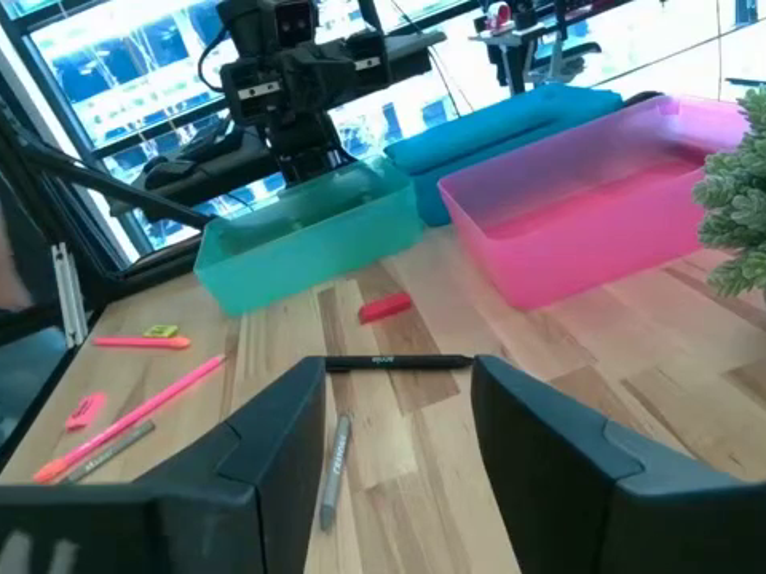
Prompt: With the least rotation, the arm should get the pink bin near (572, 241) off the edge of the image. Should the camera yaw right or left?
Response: left

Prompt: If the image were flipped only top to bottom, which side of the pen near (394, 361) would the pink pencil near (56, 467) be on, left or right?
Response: left

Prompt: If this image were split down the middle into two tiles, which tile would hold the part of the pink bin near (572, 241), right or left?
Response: right

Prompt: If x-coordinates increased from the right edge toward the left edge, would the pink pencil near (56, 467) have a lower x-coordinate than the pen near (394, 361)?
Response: no

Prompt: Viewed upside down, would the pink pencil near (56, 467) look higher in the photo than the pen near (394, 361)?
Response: yes

